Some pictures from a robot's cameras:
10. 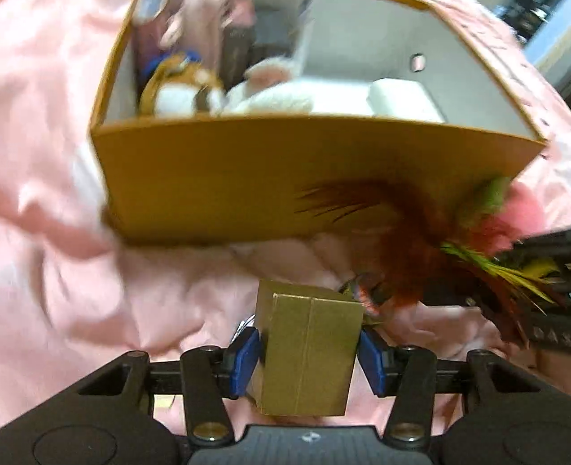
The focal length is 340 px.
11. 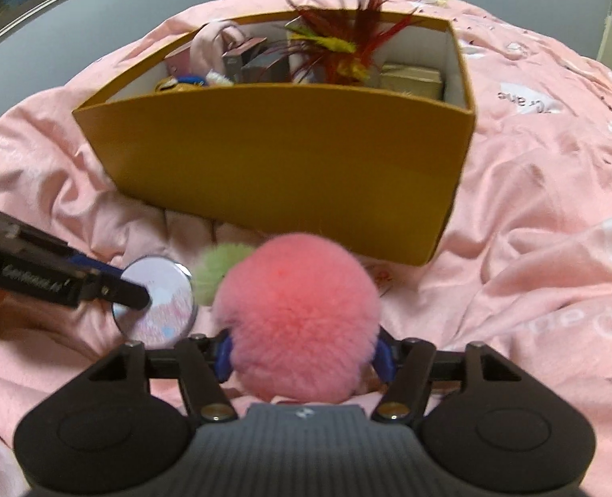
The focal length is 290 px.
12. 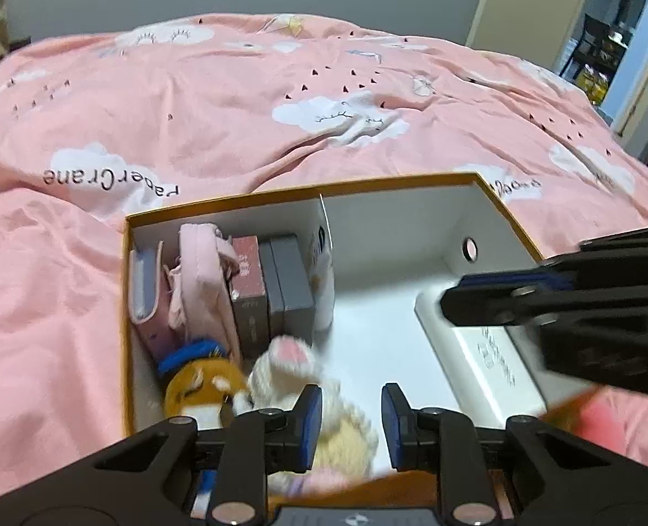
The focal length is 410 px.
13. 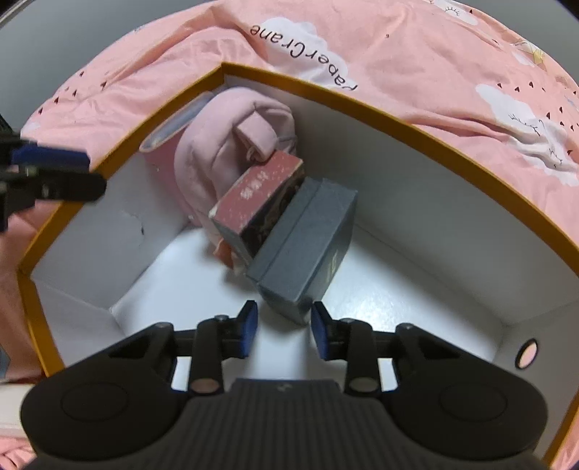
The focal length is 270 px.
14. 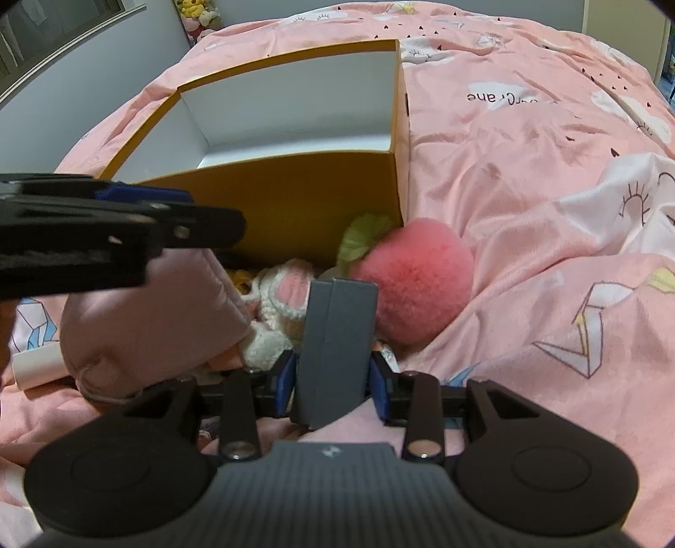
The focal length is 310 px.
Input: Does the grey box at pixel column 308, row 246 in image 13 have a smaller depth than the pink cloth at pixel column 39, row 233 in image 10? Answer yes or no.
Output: Yes
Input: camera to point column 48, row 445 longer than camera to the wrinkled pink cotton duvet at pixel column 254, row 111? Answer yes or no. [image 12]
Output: No
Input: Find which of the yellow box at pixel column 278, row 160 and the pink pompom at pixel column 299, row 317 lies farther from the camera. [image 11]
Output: The yellow box
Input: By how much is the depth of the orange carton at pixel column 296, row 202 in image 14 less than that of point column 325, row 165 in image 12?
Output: 12.4 inches
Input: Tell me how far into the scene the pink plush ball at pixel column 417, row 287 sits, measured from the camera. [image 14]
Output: 7.1 inches
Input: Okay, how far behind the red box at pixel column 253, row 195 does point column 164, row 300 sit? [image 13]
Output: 2.7 inches
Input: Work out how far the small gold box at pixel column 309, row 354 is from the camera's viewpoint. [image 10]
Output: 5.1 inches
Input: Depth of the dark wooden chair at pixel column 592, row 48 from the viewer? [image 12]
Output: 123.8 inches
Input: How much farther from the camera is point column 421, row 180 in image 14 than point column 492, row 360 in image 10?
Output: 8.3 inches
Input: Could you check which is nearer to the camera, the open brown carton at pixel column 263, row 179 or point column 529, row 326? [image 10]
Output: Point column 529, row 326
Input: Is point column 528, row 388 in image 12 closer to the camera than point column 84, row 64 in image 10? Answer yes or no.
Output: No
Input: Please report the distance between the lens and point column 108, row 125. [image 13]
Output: 8.2 inches
